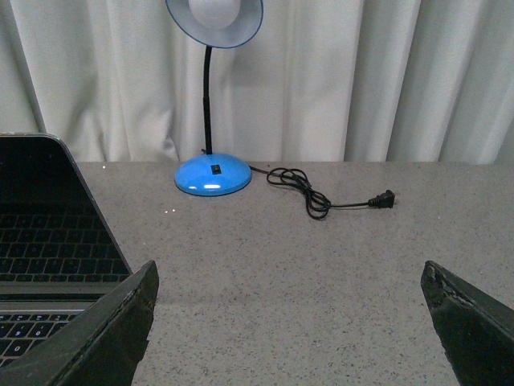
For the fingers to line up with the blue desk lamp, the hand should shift 57 mm to the left.
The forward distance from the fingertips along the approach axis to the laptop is 146 mm.
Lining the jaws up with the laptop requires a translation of 213 mm to the left and 138 mm down.
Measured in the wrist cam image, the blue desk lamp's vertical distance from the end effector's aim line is 59 mm up.
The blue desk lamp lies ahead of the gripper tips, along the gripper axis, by 358 mm.
